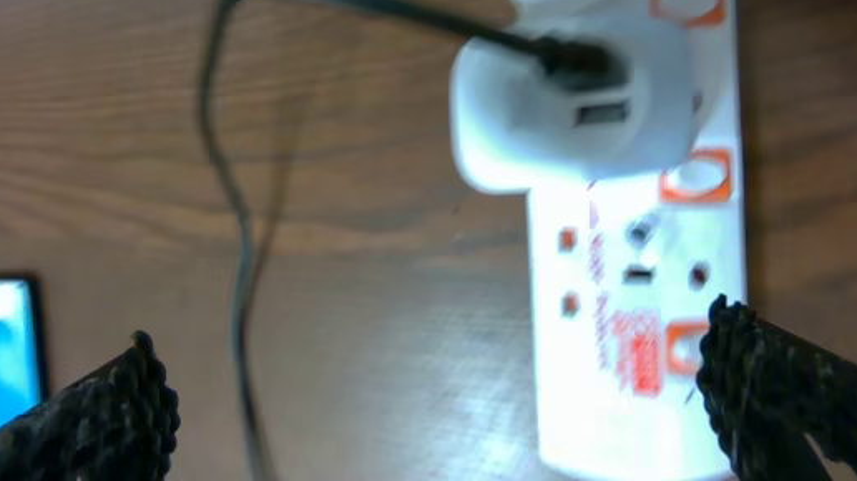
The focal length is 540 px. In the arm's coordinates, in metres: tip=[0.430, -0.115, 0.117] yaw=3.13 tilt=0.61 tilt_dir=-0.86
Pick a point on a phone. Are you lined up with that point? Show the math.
Phone: at (7, 334)
Spot straight below the gripper: (540, 284)
Error right in the image ≈ -0.373 m
Error up in the image ≈ -0.069 m
Image right, in the arm's axes = (cos(yaw), sin(yaw)) = (cos(3.13), sin(3.13)) = (-1.000, 0.012)
Image up, in the arm's axes = (-sin(yaw), cos(yaw)) = (-0.012, -1.000)
Move = error right × image right + error up × image up = -0.373 × (-1.000, 0.012) + (-0.069) × (-0.012, -1.000) = (0.374, 0.065) m
Target = tip + move = (0.430, -0.115) + (0.374, 0.065) = (0.804, -0.050) m
Distance to move = √(0.374² + 0.065²) = 0.380 m
Lined up (within 0.02 m)? 0.380 ≥ 0.02, so no
